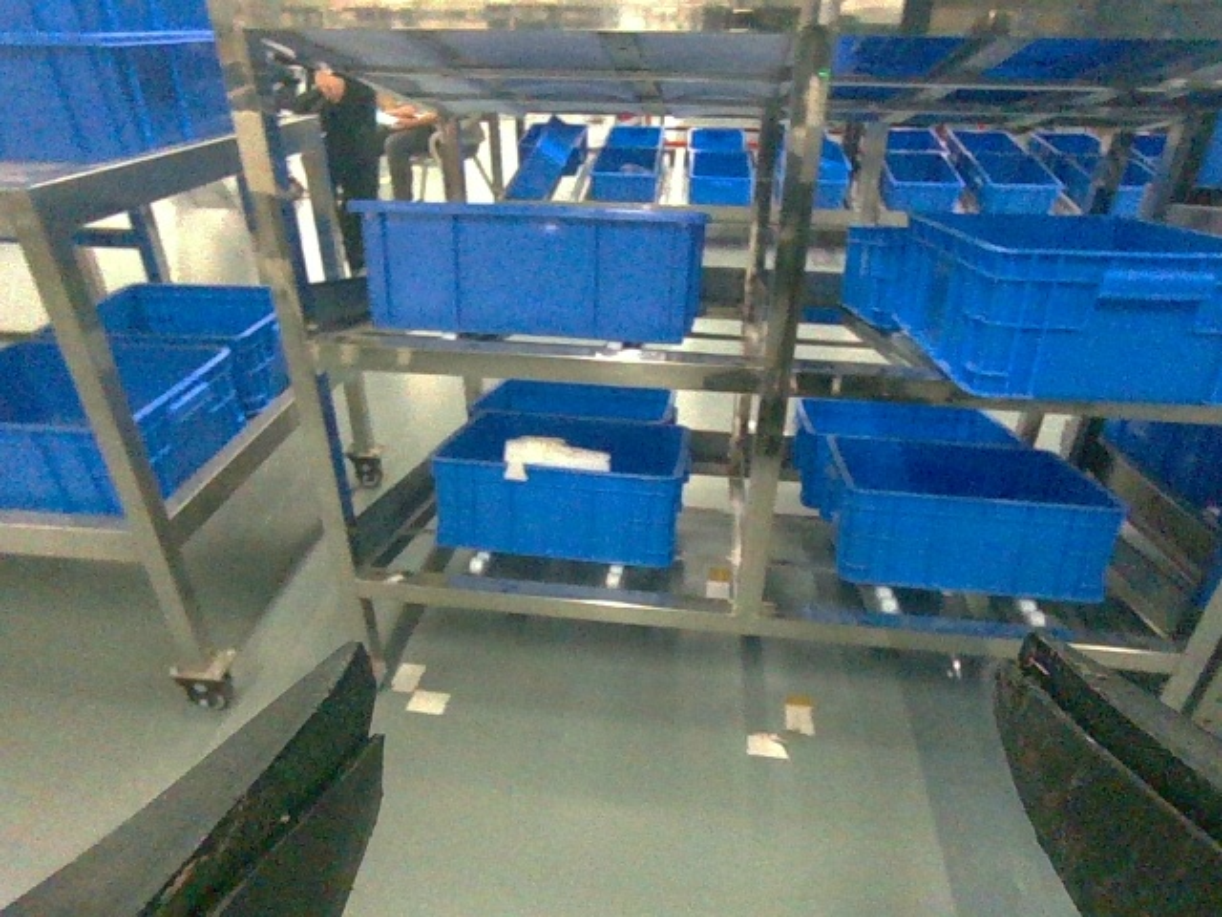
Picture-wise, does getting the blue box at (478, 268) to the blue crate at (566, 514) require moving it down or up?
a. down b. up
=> a
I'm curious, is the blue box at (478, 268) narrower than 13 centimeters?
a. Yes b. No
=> b
